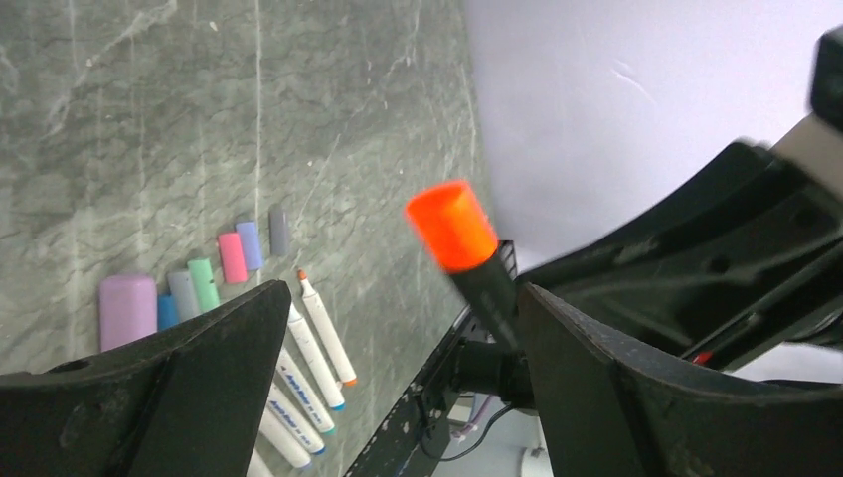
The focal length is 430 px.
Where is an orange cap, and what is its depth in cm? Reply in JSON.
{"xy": [446, 216], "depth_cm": 15.8}
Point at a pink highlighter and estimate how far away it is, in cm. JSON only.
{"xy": [127, 290], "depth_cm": 19.4}
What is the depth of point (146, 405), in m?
0.074
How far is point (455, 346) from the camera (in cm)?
53.2
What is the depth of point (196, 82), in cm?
24.6
